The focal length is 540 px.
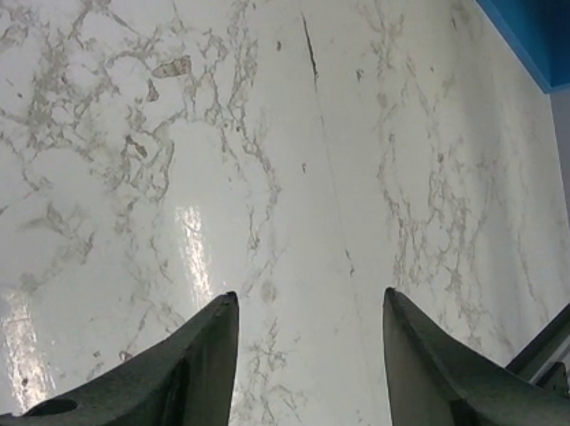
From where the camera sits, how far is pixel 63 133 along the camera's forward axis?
0.241 m

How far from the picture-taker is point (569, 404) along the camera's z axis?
7.0 cm

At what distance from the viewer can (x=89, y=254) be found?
24.2 centimetres

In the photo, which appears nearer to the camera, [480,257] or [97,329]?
[97,329]

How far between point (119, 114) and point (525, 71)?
57.7cm

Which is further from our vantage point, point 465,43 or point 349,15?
point 465,43

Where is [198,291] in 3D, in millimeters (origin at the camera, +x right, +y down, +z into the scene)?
(-45, 41, 281)

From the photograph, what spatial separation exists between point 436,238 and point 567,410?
0.409 meters

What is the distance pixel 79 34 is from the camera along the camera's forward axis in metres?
0.252

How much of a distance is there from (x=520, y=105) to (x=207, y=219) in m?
0.505

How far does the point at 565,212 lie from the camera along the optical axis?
2.428ft

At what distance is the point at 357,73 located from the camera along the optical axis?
0.404m

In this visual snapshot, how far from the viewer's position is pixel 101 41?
10.20 inches

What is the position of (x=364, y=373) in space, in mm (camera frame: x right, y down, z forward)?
(56, 114, 372)

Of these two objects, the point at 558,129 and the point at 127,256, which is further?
the point at 558,129

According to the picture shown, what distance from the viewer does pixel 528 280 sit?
61.2 centimetres

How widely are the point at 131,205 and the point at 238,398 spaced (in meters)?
0.120

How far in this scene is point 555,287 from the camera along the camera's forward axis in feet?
2.232

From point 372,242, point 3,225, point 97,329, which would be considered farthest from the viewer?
point 372,242

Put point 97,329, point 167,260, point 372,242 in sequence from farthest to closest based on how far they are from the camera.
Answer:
point 372,242 > point 167,260 > point 97,329

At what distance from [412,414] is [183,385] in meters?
0.045

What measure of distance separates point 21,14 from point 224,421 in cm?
19.8

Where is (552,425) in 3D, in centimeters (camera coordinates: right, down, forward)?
(3.1, 2.4, 5.8)
